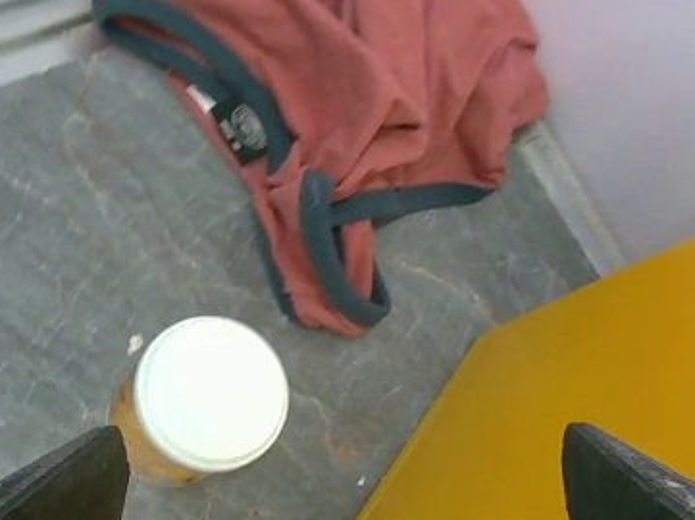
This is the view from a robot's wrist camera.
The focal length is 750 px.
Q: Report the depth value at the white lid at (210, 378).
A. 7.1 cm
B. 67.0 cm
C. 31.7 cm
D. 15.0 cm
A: C
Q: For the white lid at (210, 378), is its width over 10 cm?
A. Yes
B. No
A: B
